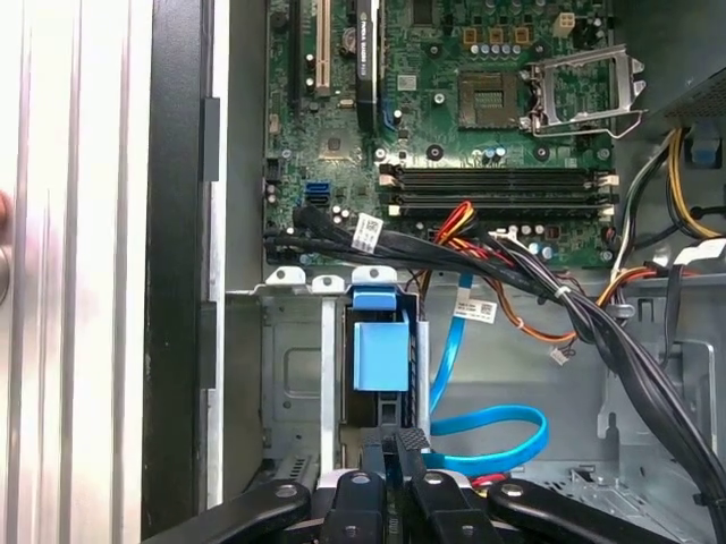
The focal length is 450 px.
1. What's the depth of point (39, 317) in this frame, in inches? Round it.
13 inches
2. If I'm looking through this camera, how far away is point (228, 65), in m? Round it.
0.17 meters
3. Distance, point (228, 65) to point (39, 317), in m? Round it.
0.28 meters
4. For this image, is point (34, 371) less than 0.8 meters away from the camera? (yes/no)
yes
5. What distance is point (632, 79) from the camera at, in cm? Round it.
29 centimeters
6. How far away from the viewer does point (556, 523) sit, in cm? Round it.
10 centimeters
